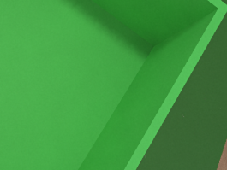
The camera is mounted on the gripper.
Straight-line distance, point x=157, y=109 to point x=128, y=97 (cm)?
6.8 centimeters
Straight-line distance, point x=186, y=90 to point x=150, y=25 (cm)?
7.0 centimeters
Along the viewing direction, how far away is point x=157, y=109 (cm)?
21.1 centimeters
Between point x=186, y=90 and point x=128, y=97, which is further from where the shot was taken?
Point x=186, y=90
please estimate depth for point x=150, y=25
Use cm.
28.8 centimeters
